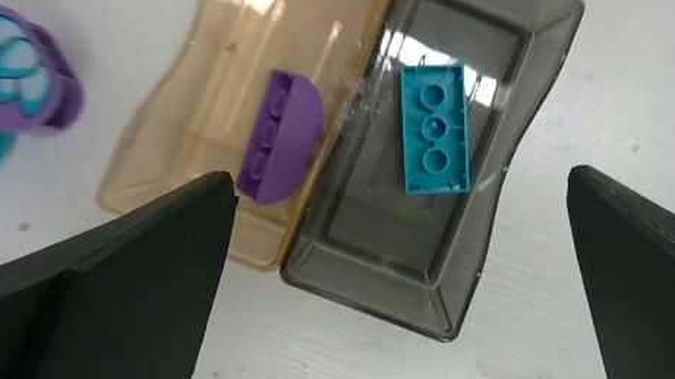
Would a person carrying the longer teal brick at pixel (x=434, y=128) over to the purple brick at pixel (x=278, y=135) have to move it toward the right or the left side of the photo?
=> left
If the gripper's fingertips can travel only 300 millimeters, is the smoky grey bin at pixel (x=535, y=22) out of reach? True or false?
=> false
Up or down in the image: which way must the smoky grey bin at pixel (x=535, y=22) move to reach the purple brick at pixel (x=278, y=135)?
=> down
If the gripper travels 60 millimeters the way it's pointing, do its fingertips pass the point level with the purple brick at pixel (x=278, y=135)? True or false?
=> false
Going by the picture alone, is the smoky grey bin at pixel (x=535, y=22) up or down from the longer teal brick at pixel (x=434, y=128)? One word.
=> up
